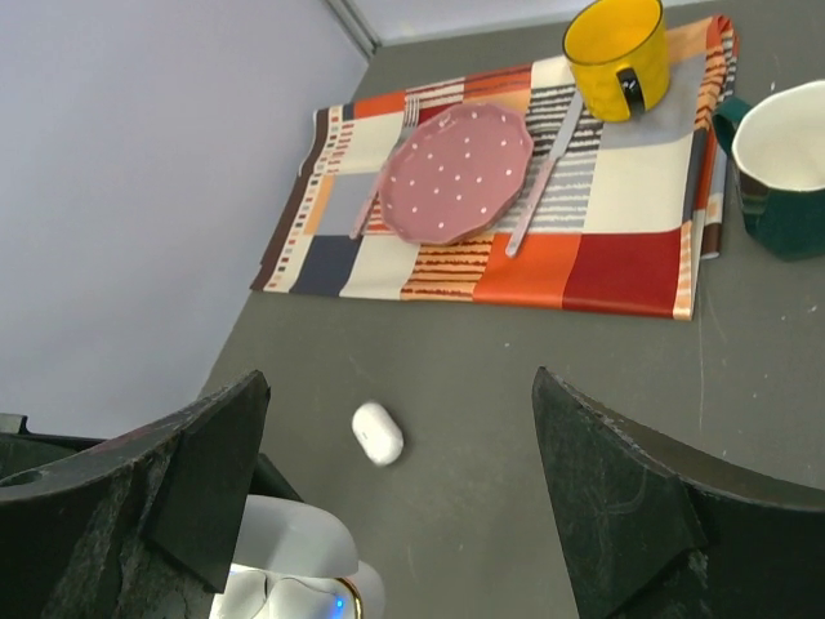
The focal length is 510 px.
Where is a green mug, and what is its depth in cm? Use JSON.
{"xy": [775, 138], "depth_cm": 33.9}
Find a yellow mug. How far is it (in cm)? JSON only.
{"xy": [614, 39], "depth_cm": 48.2}
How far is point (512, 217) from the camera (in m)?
0.534
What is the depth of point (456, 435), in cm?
47.3
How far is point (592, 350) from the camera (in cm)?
44.0
